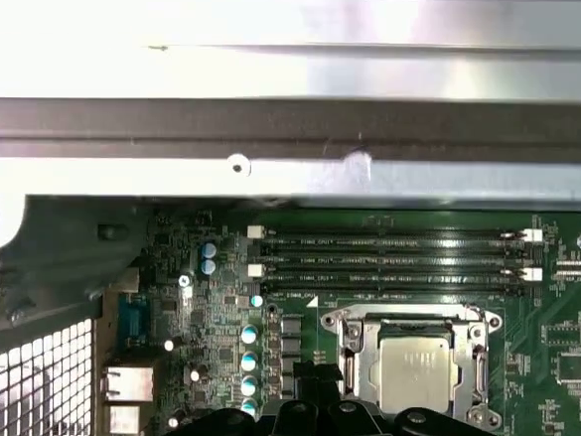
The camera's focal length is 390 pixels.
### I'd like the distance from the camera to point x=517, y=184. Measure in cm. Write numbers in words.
Eight centimetres

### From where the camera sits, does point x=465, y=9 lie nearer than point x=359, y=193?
No

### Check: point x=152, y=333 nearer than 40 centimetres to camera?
Yes

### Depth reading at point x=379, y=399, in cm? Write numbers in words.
Twenty-one centimetres

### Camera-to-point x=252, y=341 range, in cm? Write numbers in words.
Twenty-one centimetres

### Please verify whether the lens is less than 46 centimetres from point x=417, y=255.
Yes

